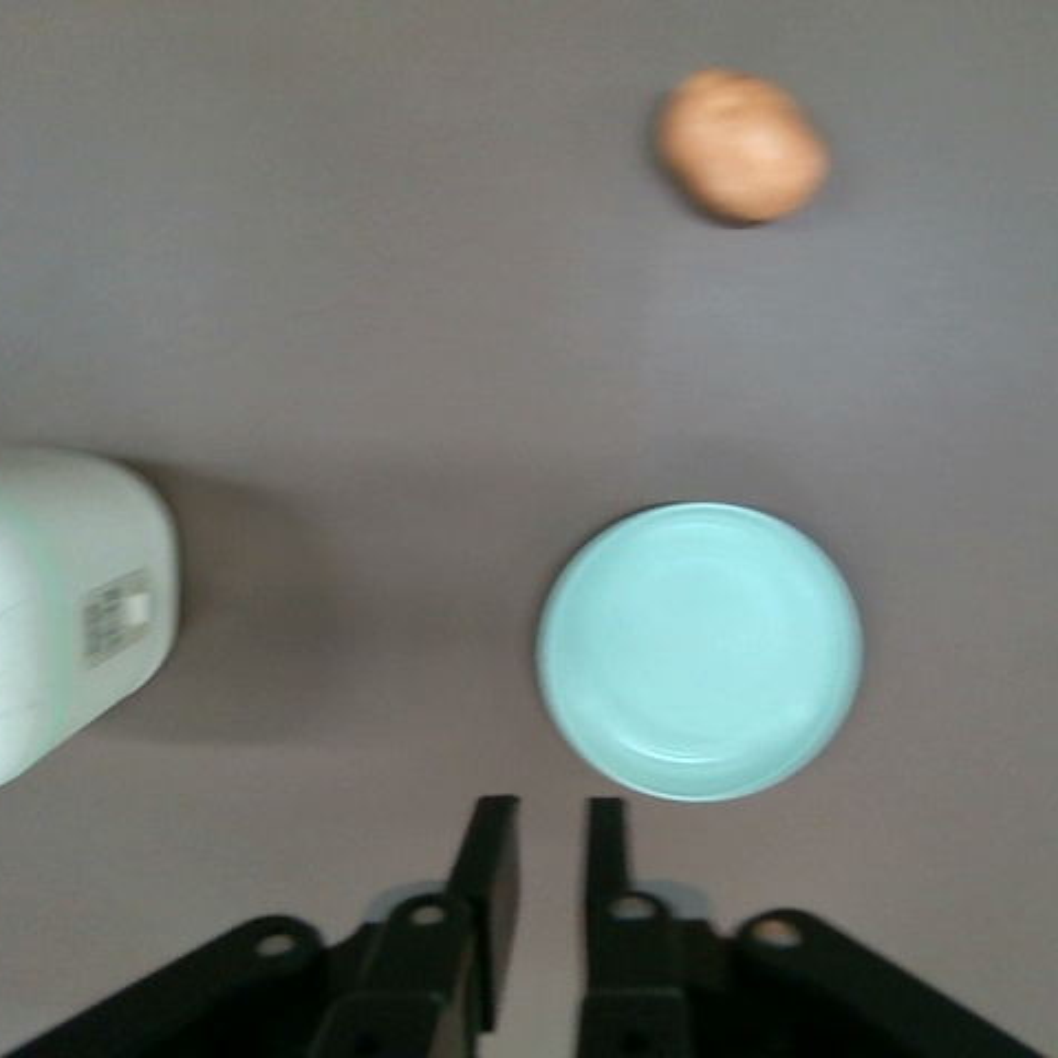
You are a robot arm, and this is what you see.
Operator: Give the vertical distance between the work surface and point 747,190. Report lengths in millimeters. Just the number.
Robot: 40
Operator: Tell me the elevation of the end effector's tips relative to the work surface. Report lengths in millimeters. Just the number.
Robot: 402
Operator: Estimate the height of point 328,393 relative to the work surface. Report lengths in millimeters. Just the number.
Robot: 0
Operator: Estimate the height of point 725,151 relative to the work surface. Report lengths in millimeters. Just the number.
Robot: 45
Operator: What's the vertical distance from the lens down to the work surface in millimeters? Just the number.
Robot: 545
